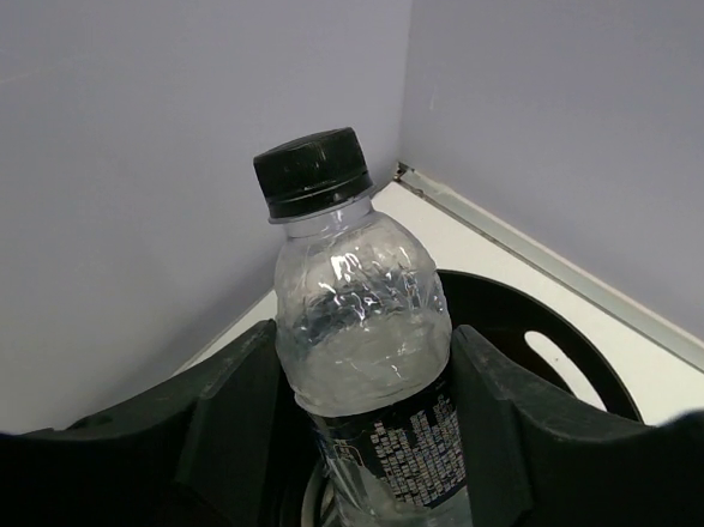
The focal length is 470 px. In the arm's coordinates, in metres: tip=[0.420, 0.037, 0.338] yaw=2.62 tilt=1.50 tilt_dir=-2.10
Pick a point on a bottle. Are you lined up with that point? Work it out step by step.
Bottle: pixel (363, 319)
Going straight down, the gripper lands at: (368, 334)
Gap right in the image ~ -0.003 m
Gap up in the image ~ -0.011 m (measured in the arm's xy plane; from this camera angle, the point appears above the landing spot)
Image right, in the arm's axes = (cos(yaw), sin(yaw)) = (cos(2.62), sin(2.62)) = (-0.867, 0.498)
Image up, in the arm's axes = (-sin(yaw), cos(yaw)) = (-0.498, -0.867)
Move = gap right * image right + gap up * image up = -0.003 * (-0.867, 0.498) + (-0.011) * (-0.498, -0.867) = (0.008, 0.008) m
Goal = tip + move = (0.420, 0.037) + (0.008, 0.008) = (0.428, 0.045) m
Distance to move = sqrt(0.008**2 + 0.008**2) = 0.011 m
Lined up (within 0.02 m)? 0.011 < 0.02, so yes
